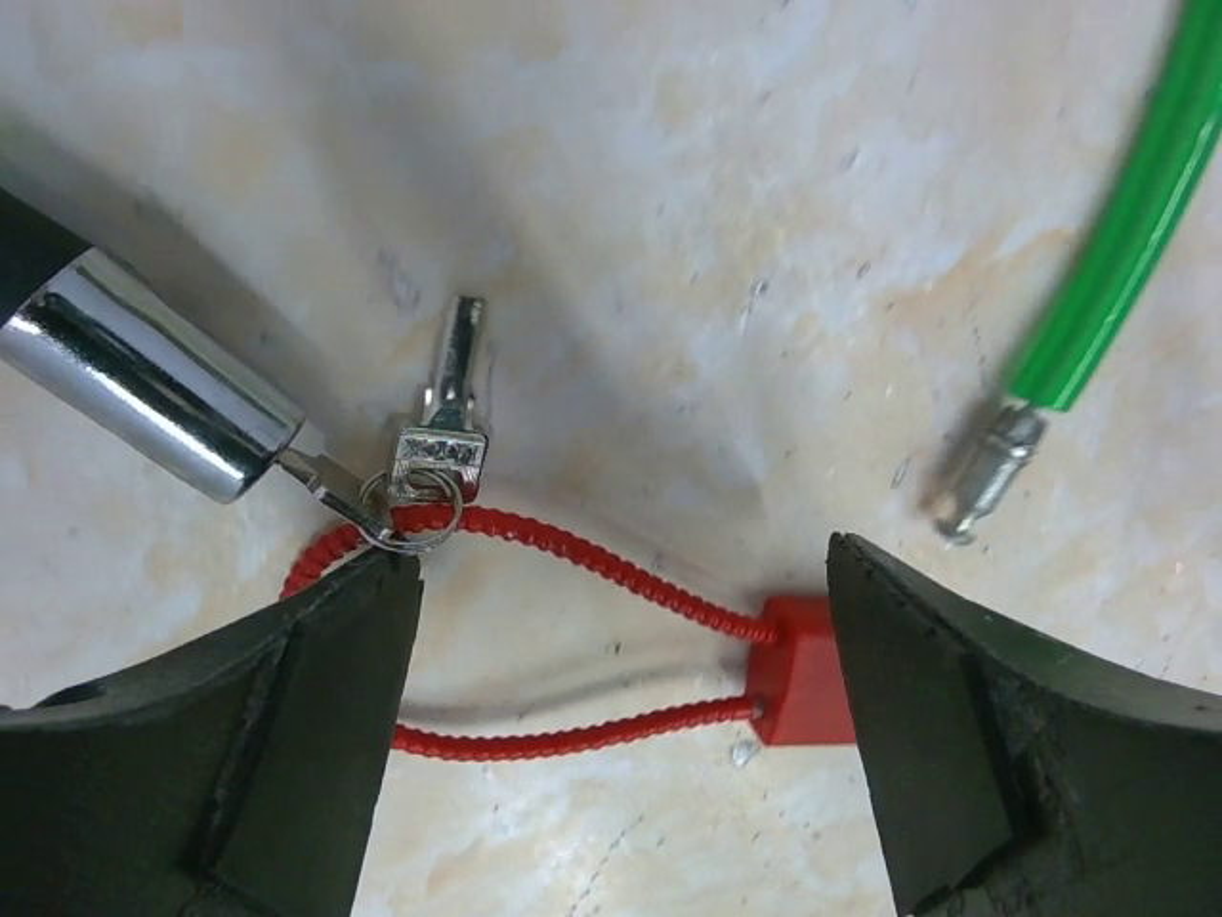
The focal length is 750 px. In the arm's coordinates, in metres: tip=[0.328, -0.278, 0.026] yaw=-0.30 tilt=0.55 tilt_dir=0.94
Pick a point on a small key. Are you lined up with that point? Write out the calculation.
Small key: pixel (451, 405)
Where the gripper would land: (615, 530)
Error right in the picture ~ -0.032 m
Error up in the picture ~ 0.032 m
Picture right, in the arm's axes = (cos(yaw), sin(yaw)) = (cos(-0.30), sin(-0.30)) = (0.955, -0.296)
Picture up, in the arm's axes = (-sin(yaw), cos(yaw)) = (0.296, 0.955)
Move = error right * picture right + error up * picture up = -0.032 * (0.955, -0.296) + 0.032 * (0.296, 0.955) = (-0.021, 0.040) m
Goal = tip + move = (0.328, -0.278) + (-0.021, 0.040) = (0.307, -0.238) m
Length of the move = sqrt((-0.021)**2 + 0.040**2) = 0.045 m
Lined up (within 0.02 m)? 0.045 >= 0.02, so no
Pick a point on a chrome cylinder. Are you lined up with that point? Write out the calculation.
Chrome cylinder: pixel (144, 392)
Where the gripper would land: (615, 530)
Error right in the picture ~ -0.076 m
Error up in the picture ~ 0.042 m
Picture right, in the arm's axes = (cos(yaw), sin(yaw)) = (cos(-0.30), sin(-0.30)) = (0.955, -0.296)
Picture up, in the arm's axes = (-sin(yaw), cos(yaw)) = (0.296, 0.955)
Move = error right * picture right + error up * picture up = -0.076 * (0.955, -0.296) + 0.042 * (0.296, 0.955) = (-0.060, 0.063) m
Goal = tip + move = (0.328, -0.278) + (-0.060, 0.063) = (0.268, -0.215) m
Length of the move = sqrt((-0.060)**2 + 0.063**2) = 0.087 m
Lined up (within 0.02 m)? 0.087 >= 0.02, so no
